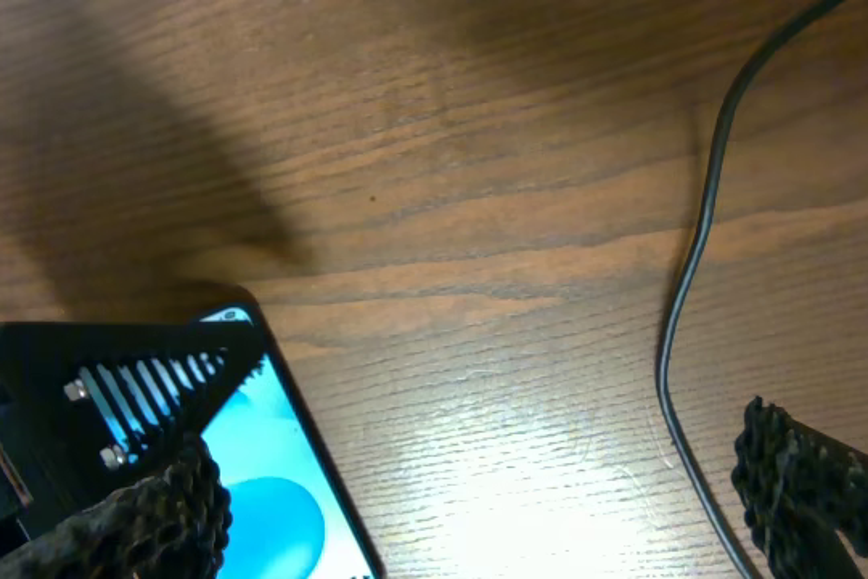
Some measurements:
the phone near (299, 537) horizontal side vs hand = left
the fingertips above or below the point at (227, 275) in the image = below
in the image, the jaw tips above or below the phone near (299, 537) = above
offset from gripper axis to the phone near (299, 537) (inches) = 3.0 left, 5.4 down
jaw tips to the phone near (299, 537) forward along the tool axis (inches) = 4.0
